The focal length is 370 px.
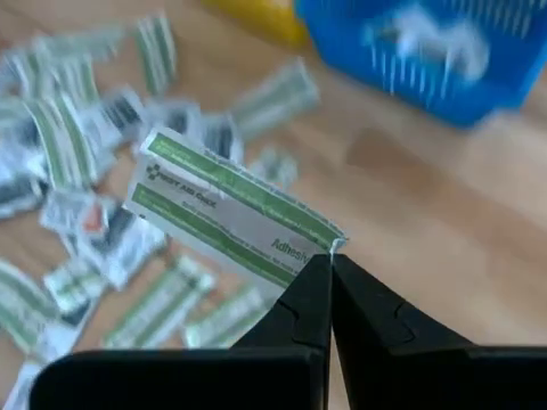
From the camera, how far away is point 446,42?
262 millimetres

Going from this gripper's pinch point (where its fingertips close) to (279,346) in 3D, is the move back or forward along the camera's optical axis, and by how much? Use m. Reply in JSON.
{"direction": "back", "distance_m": 0.051}

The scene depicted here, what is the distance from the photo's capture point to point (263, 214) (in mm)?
113

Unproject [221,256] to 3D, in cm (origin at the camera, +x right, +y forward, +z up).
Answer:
(-1.7, 12.2, -1.7)

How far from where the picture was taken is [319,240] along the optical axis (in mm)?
108

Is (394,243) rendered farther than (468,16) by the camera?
No

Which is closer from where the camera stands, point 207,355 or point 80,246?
point 207,355

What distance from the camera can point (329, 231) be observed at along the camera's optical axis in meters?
0.107

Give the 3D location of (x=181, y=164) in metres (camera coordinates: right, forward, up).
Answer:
(-0.029, 0.119, 0.013)

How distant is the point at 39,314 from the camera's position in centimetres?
27.1

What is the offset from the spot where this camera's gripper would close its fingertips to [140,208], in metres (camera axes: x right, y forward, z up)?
(-0.062, 0.018, 0.017)

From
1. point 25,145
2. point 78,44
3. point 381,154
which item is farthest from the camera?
point 78,44

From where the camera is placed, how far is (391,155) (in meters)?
0.257

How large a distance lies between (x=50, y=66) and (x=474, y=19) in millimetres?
363

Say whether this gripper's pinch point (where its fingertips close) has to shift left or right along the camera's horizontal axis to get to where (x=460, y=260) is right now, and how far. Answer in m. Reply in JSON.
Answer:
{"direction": "right", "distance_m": 0.101}

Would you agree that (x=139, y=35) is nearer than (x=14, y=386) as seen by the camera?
No

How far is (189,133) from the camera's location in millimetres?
292

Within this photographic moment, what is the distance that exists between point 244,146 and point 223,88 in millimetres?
57

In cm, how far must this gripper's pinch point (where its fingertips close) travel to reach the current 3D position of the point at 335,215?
14.6

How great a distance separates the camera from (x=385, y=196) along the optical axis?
9.78 inches

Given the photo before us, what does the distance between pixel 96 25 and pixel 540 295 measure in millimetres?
421

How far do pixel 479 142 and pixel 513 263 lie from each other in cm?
8.5

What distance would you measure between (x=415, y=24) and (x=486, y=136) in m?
0.104

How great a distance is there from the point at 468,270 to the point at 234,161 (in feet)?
0.583

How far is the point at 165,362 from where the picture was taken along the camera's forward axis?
35mm

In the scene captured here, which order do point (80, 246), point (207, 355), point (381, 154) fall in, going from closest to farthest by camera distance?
1. point (207, 355)
2. point (381, 154)
3. point (80, 246)

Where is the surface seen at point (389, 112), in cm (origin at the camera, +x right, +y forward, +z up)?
(8.6, 26.7, 6.9)
